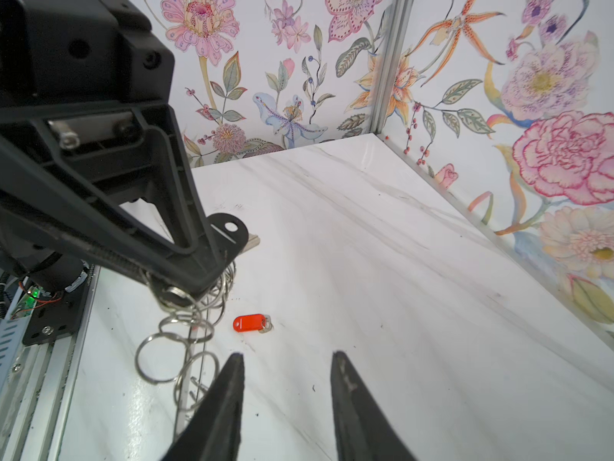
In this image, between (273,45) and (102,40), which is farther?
(273,45)

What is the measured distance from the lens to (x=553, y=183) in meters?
0.46

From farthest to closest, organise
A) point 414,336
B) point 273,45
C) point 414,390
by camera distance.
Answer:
point 273,45 > point 414,336 > point 414,390

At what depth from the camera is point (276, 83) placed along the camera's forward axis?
636mm

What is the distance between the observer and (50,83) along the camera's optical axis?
0.08m

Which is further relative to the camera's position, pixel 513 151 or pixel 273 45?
pixel 273 45

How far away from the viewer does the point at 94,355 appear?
1.125 ft

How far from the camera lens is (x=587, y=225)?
0.43 m

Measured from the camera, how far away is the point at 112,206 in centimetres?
8.3

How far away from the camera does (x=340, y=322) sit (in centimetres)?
39.8

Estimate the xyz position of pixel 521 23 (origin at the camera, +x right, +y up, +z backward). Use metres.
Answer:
(0.350, 0.318, -0.440)

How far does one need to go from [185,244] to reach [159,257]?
1.7 cm

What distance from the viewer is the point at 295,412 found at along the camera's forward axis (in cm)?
32.2

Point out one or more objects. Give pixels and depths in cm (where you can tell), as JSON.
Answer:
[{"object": "table", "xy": [365, 259], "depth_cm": 47.6}, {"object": "small silver key", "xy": [253, 240]}]

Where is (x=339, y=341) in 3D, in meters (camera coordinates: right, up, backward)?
(0.044, -0.147, -0.380)

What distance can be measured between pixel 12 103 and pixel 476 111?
666 millimetres

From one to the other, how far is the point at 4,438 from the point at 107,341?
0.12 m

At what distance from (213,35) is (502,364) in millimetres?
741
